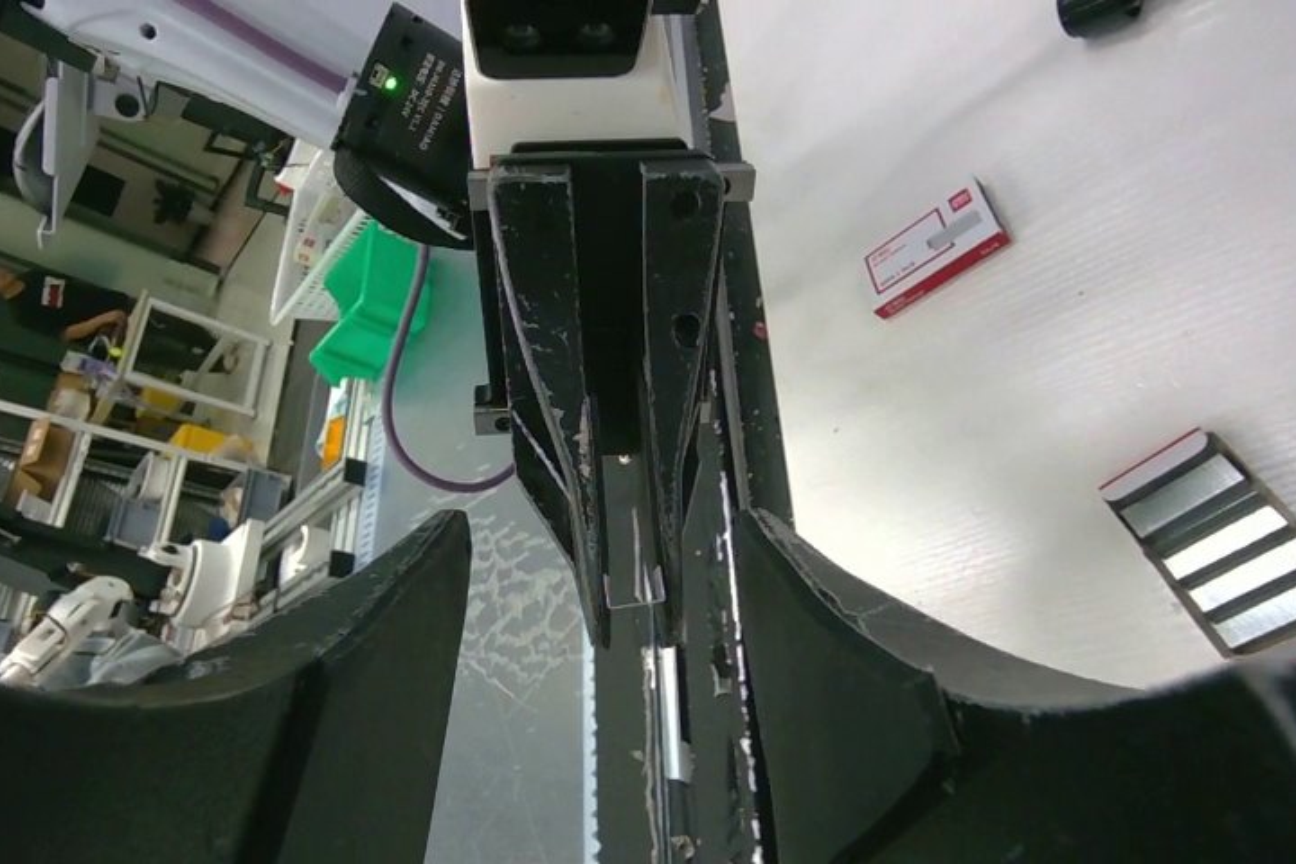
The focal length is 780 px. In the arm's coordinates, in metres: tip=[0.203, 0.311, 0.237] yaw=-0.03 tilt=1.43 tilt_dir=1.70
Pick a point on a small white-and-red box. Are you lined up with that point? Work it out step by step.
Small white-and-red box: at (953, 234)
Spot straight below the gripper: (1059, 668)
Error right in the picture ≈ 0.005 m (measured parallel to the ground, though from here the point appears left of the landing spot)
Error up in the picture ≈ 0.197 m
Picture right, in the arm's axes = (cos(yaw), sin(yaw)) = (cos(-0.03), sin(-0.03)) = (1.000, -0.030)
Picture up, in the arm's axes = (-sin(yaw), cos(yaw)) = (0.030, 1.000)
Move = error right × picture right + error up × picture up = 0.005 × (1.000, -0.030) + 0.197 × (0.030, 1.000) = (0.011, 0.197) m
Target = tip + move = (0.203, 0.311) + (0.011, 0.197) = (0.214, 0.508) m
Distance to move = √(0.011² + 0.197²) = 0.197 m
Lined up (within 0.02 m)? 0.197 ≥ 0.02, so no
